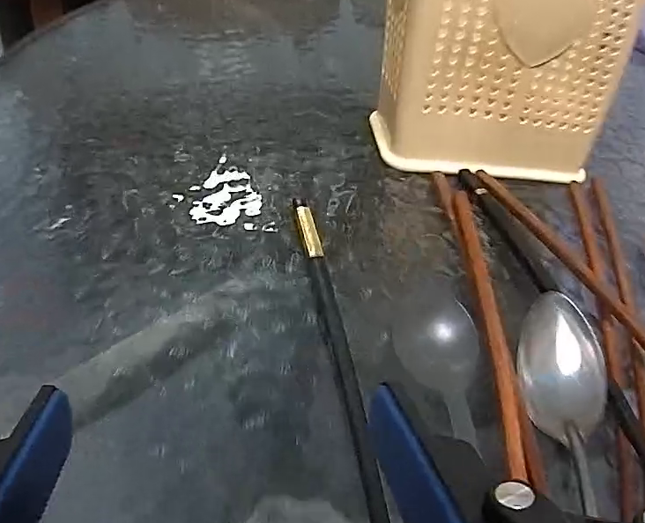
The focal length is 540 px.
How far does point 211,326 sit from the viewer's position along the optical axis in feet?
0.665

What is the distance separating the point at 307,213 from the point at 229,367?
0.088 meters

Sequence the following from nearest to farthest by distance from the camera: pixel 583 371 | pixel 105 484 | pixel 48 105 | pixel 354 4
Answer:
pixel 105 484 → pixel 583 371 → pixel 48 105 → pixel 354 4

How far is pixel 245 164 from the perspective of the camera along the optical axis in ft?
0.925

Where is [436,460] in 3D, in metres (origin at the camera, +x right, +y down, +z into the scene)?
(0.021, 0.035, 0.091)

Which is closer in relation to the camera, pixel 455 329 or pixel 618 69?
pixel 455 329

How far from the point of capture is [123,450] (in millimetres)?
161

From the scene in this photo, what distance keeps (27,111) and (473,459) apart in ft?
1.098

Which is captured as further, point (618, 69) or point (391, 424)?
point (618, 69)

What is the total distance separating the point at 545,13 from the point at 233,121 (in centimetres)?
18.9

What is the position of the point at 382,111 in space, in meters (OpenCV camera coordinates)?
(0.037, -0.087, 0.306)

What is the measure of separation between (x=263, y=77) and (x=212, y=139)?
91mm

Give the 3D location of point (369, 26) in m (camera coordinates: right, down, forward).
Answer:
(0.049, -0.213, 0.463)

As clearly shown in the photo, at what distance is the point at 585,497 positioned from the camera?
0.160 metres

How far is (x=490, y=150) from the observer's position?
0.288 m

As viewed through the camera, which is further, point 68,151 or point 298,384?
point 68,151

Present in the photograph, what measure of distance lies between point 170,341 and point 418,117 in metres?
0.168

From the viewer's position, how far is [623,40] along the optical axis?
0.787ft

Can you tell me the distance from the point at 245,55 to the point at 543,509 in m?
0.382

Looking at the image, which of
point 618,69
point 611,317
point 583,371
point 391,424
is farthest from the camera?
point 618,69

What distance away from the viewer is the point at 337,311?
8.50 inches

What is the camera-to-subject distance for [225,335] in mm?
201

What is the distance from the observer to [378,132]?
0.310 meters
